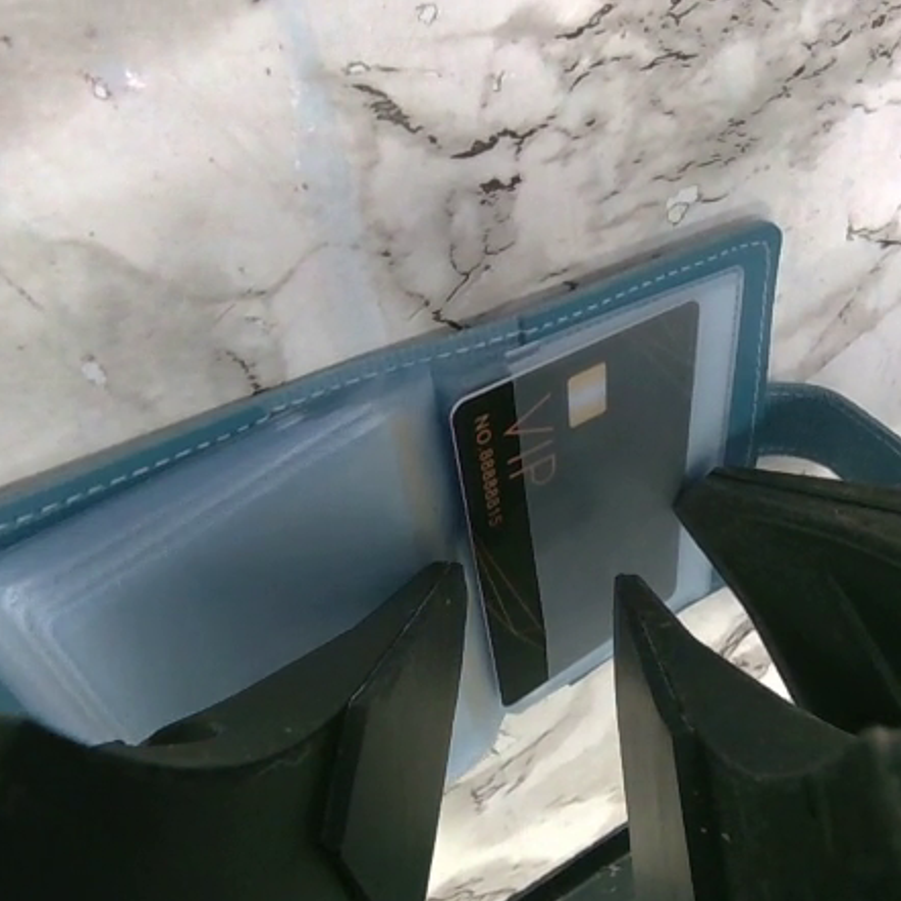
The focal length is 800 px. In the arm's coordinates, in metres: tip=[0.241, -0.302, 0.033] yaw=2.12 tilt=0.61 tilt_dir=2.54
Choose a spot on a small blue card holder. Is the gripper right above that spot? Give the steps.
Small blue card holder: at (777, 420)
Where the gripper would land: (505, 565)
Gap right in the image ~ 0.075 m
Gap up in the image ~ 0.006 m
Image right, in the arm's axes = (cos(yaw), sin(yaw)) = (cos(2.12), sin(2.12)) = (-0.522, 0.853)
Image up, in the arm's axes = (-sin(yaw), cos(yaw)) = (-0.853, -0.522)
Move = gap right * image right + gap up * image up = 0.075 * (-0.522, 0.853) + 0.006 * (-0.853, -0.522) = (-0.044, 0.061) m
Goal = tip + move = (0.241, -0.302) + (-0.044, 0.061) = (0.197, -0.241) m
Distance to move = sqrt((-0.044)**2 + 0.061**2) = 0.075 m
Lined up (within 0.02 m)? 0.075 >= 0.02, so no
